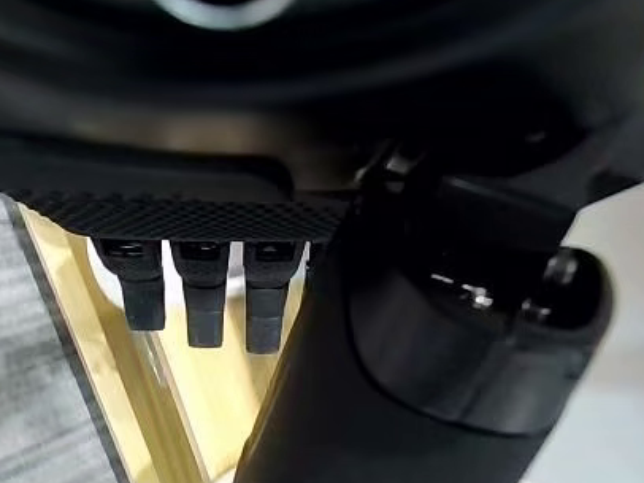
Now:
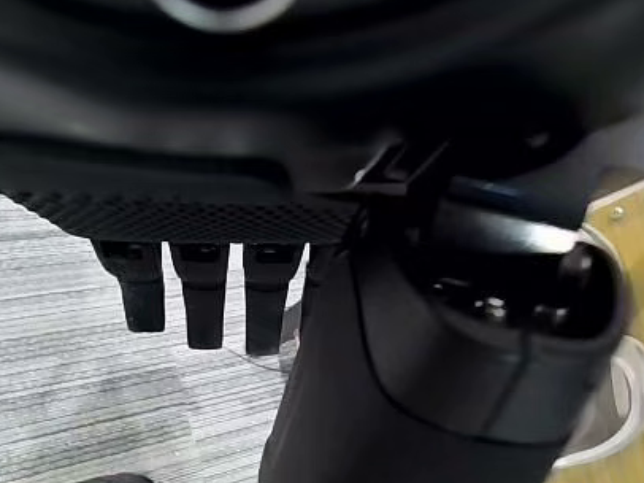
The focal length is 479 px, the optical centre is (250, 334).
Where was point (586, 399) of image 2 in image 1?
on the gripper
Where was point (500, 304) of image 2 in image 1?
on the gripper
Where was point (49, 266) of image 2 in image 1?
out of view
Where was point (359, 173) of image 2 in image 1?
on the gripper
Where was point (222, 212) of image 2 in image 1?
on the gripper
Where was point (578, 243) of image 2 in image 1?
on the gripper
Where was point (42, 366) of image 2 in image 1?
out of view
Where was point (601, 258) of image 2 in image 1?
on the gripper
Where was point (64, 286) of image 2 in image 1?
out of view
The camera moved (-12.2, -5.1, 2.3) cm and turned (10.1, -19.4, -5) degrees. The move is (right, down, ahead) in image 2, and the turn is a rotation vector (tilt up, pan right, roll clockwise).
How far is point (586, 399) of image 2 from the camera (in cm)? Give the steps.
In image 1: it moves with the camera, so can't triangulate
Depth by eye ≈ 5.1 cm
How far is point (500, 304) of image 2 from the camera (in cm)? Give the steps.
In image 1: it moves with the camera, so can't triangulate
Depth by eye ≈ 5.2 cm
